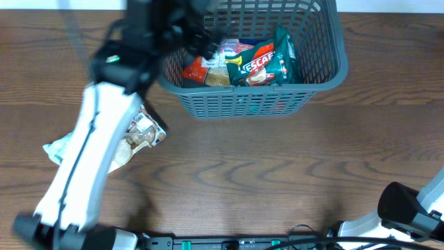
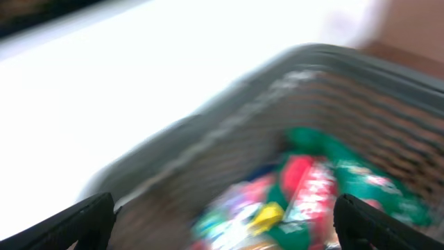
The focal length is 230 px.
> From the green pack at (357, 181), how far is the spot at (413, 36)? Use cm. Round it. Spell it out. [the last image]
seventy-one centimetres
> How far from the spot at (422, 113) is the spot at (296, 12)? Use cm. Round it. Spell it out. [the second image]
thirty-eight centimetres
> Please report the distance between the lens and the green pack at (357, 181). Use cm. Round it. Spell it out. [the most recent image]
thirty centimetres
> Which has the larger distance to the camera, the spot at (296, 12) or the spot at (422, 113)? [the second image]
the spot at (296, 12)
